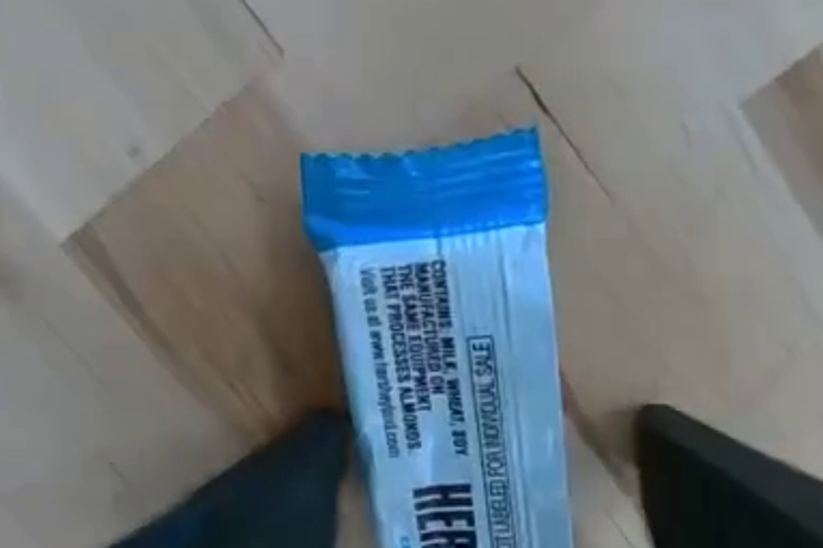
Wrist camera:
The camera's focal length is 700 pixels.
Prompt: What lateral correction lines the TCP up with the blue-and-white bar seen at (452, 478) (metres)? Format: JSON Count right as positive.
Response: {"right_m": -0.008}

